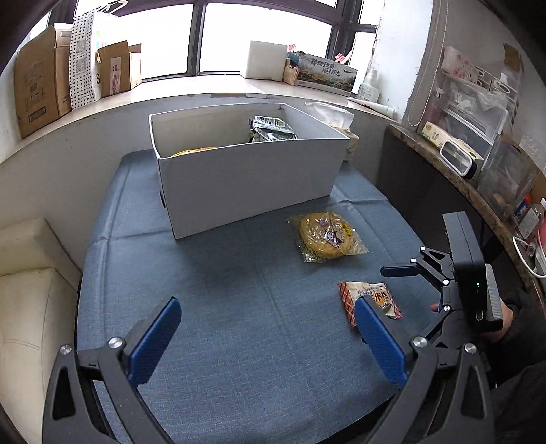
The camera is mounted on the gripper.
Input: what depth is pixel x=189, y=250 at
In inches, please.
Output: 10.1 inches
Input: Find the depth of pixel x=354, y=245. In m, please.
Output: 0.280 meters
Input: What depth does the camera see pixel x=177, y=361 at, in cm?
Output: 16.5 centimeters
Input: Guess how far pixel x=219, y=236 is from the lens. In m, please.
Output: 0.278 meters
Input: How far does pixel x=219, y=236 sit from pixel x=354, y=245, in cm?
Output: 18.8 centimeters
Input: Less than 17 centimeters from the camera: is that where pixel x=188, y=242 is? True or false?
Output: false
